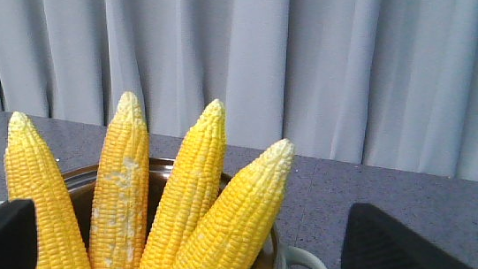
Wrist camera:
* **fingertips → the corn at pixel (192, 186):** 25.4 centimetres
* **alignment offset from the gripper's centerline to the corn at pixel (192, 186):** left 0.1 centimetres; down 11.3 centimetres
